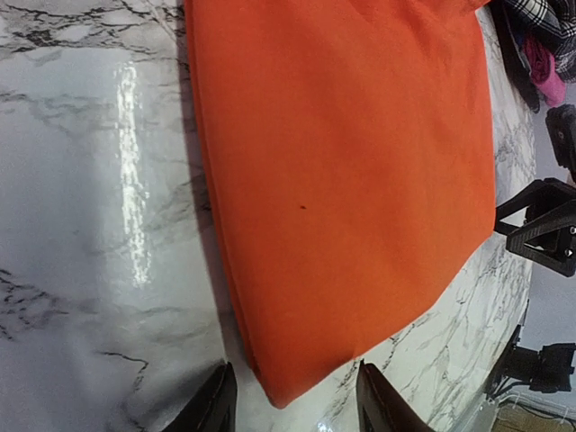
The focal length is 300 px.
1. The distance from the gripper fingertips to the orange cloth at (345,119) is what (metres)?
0.092 m.
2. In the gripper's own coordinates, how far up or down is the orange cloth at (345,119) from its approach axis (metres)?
0.077 m up.
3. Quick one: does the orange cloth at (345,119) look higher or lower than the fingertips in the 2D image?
Higher.
